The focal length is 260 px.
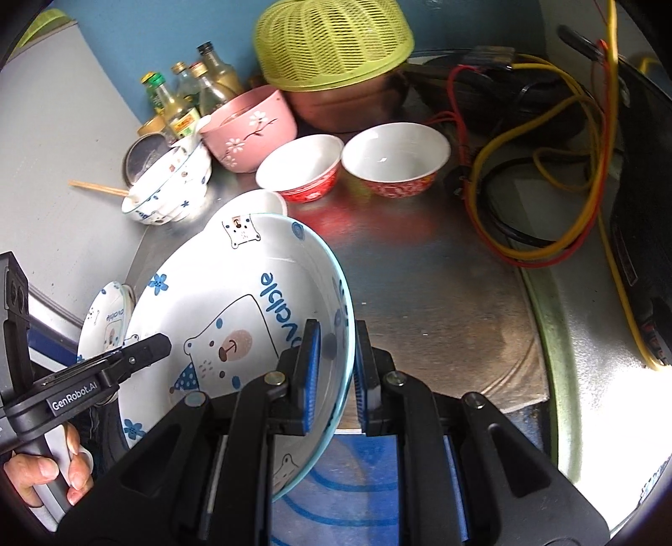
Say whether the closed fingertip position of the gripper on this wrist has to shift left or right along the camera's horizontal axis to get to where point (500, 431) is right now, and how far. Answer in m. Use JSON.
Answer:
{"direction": "right", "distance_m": 0.047}

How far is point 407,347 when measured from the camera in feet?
0.617

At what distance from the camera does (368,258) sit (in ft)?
0.796

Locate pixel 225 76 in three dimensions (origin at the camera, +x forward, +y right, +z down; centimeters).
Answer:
(38.1, -21.4, -38.2)

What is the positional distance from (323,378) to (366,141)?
10.11 inches

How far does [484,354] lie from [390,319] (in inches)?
3.26

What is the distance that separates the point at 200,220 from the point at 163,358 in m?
0.275

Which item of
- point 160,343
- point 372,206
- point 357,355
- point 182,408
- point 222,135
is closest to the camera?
point 182,408

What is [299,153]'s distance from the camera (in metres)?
0.319

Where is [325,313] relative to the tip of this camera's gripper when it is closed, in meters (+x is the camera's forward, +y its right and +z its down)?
(0.003, -0.004, -0.012)

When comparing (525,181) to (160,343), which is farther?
(525,181)

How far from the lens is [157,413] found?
0.133m

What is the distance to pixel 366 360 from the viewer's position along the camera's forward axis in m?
0.087

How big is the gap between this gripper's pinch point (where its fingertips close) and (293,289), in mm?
40

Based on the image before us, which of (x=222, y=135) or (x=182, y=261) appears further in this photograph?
(x=222, y=135)

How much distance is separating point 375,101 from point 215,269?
0.315 metres

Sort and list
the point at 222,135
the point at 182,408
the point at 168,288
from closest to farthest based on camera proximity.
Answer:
the point at 182,408
the point at 168,288
the point at 222,135

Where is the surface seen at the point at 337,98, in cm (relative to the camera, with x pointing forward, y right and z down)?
(30.6, 0.8, -23.6)

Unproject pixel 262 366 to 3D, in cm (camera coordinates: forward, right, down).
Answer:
(13.6, -4.0, 5.7)

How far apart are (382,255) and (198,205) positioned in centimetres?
34.4

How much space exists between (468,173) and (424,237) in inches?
3.04

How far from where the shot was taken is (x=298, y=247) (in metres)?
0.152

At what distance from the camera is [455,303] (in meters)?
0.193

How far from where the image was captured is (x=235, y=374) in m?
0.139

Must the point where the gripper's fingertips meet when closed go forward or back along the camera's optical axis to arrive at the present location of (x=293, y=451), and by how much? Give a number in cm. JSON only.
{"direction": "back", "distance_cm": 3.3}

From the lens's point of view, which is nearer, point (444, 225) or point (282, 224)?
point (282, 224)

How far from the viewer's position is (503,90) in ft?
0.594
